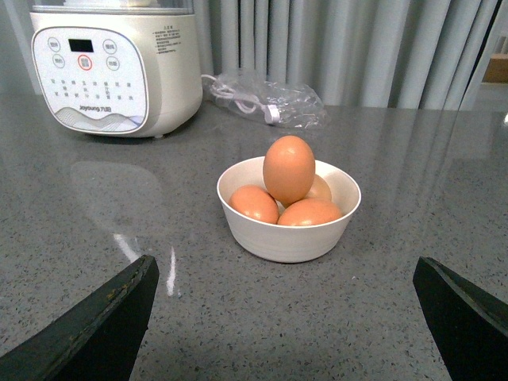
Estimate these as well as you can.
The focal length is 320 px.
In this image, the white bowl at x=288, y=236 sits on the gripper's right.
